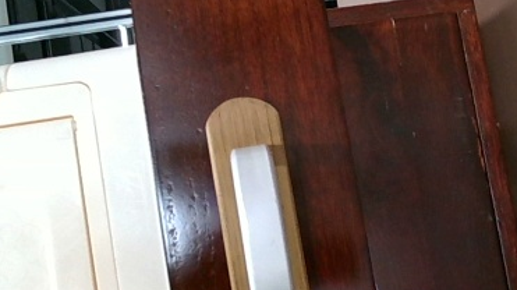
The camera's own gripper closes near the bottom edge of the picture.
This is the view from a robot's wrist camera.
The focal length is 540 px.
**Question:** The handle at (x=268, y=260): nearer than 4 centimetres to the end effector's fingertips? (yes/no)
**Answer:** yes

